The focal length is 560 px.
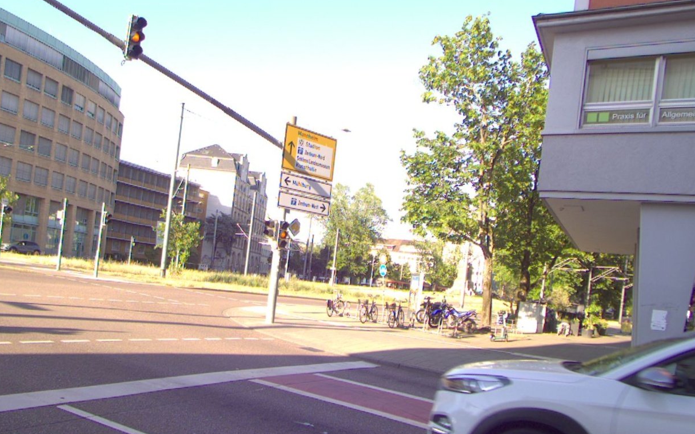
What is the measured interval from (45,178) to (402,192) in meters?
56.0

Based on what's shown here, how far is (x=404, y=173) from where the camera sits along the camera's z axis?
93.5 ft

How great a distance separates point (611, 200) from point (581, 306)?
28912 millimetres

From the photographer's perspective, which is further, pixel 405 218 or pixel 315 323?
pixel 405 218

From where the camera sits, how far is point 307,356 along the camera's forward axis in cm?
1150

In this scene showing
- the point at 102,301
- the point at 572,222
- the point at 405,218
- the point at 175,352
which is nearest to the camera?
the point at 175,352

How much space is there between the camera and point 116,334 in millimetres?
10174

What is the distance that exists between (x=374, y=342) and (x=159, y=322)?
19.1 ft

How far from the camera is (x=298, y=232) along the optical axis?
18.0 metres

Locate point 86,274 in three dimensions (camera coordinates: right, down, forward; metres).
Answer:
(-13.55, 2.86, 28.07)

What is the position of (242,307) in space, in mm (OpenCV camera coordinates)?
(-4368, 3596, 22820)

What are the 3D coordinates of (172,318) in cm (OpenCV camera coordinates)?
(-473, 263, 1467)

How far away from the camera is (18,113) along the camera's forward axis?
63.4 meters

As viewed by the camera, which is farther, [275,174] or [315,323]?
[315,323]

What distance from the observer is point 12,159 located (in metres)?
62.8

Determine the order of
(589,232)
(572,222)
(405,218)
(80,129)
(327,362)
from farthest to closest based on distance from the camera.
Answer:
(80,129)
(405,218)
(589,232)
(572,222)
(327,362)

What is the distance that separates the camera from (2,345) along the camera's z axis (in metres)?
7.44

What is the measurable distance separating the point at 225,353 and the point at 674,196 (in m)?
10.1

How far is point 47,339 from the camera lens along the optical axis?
8.52 metres

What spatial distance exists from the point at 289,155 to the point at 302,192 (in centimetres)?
120

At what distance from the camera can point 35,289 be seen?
55.1ft

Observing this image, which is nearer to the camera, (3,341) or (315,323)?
(3,341)

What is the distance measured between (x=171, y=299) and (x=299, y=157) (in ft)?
26.0
